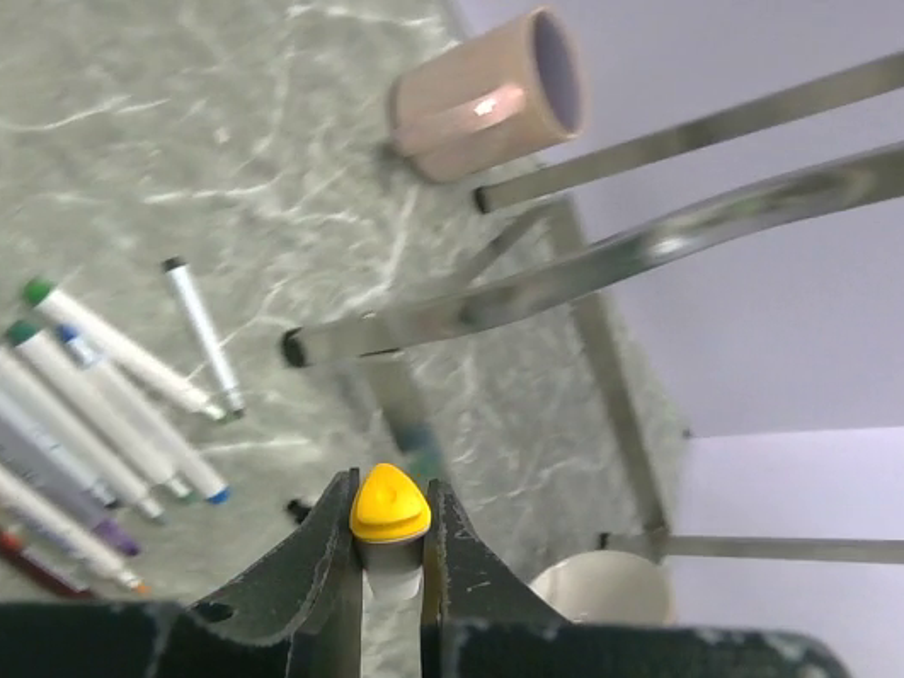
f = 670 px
<question>What's the actual width across the pink mug?
(A) 2 centimeters
(B) 4 centimeters
(C) 16 centimeters
(D) 8 centimeters</question>
<answer>D</answer>
<question>Let me know the length of the pink mug.
(A) 24 centimeters
(B) 41 centimeters
(C) 14 centimeters</question>
<answer>C</answer>
